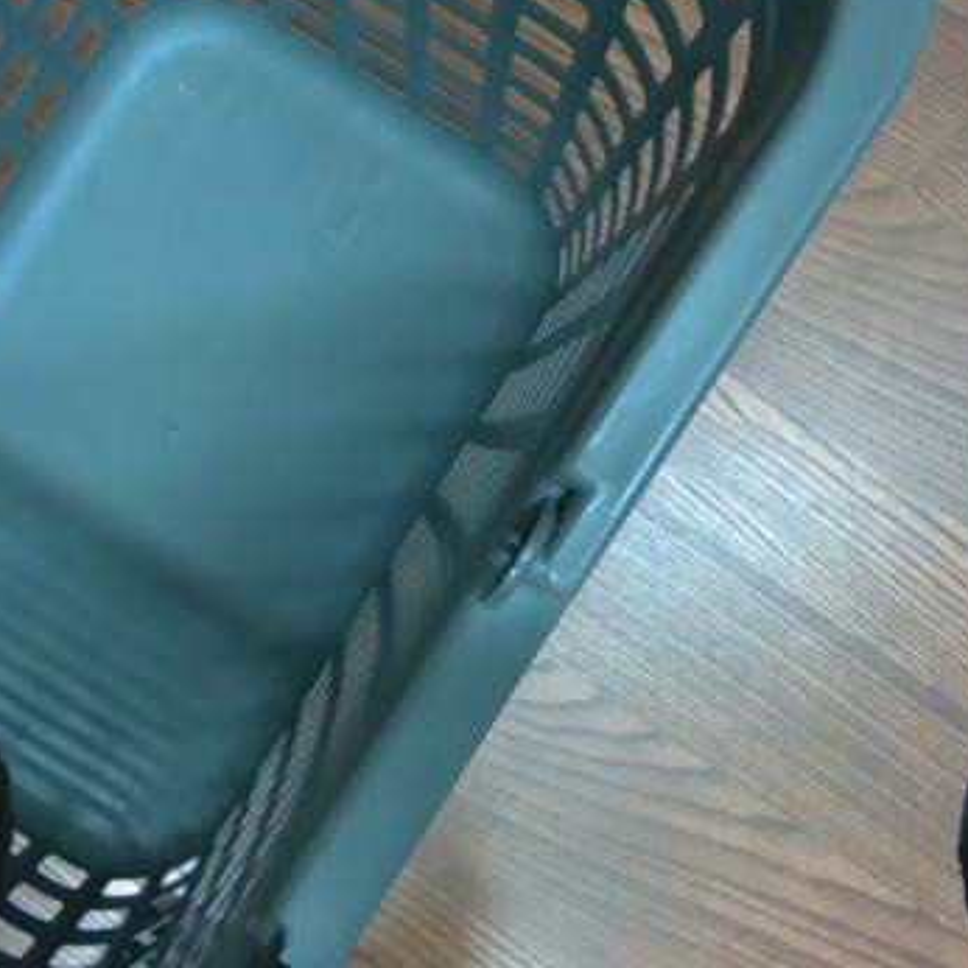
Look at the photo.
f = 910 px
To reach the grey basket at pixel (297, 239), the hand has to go left.
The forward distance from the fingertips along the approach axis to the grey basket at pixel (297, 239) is 0.350 metres.
